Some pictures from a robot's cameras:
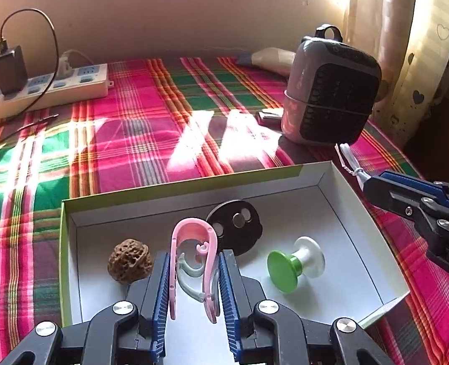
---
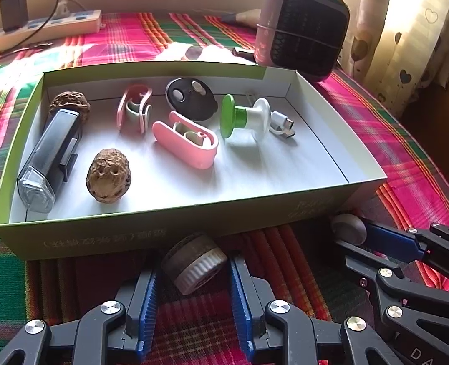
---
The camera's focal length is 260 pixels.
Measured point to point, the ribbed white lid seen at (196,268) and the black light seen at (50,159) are 95 millimetres apart.
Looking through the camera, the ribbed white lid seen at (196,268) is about 103 millimetres away.
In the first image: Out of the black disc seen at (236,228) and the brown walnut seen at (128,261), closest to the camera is the brown walnut.
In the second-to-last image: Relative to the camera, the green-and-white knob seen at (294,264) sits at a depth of 164 millimetres.
